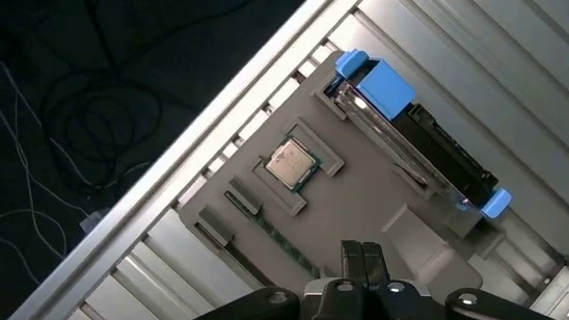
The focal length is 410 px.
A gripper closing on the square silver chip needs an opening of about 36 mm.
Along the camera's viewing axis, the square silver chip is 352 mm out.
